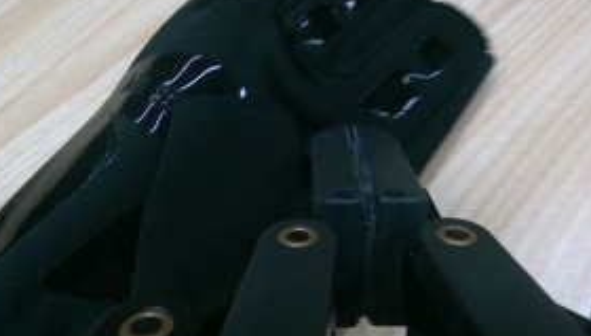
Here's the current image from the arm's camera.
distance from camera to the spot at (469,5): 0.15 metres
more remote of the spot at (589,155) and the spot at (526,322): the spot at (589,155)
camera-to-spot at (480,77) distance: 0.14 metres
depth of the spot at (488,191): 0.13 metres
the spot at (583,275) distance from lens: 0.12 metres
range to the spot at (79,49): 0.16 metres
